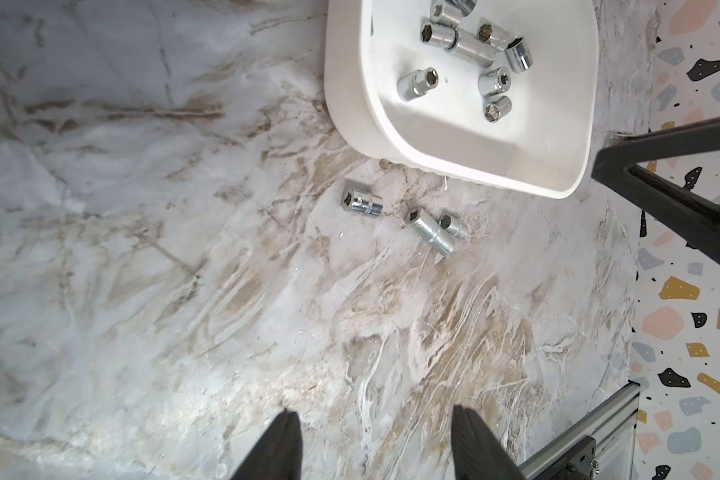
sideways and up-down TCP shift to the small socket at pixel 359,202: 13 mm to the left; 6 mm up
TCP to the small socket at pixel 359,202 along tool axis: 146 mm
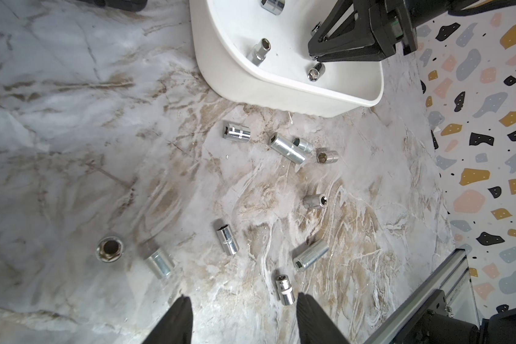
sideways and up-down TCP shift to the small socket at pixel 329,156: 111 mm to the right; 1 mm up
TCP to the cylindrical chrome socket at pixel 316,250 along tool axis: 124 mm
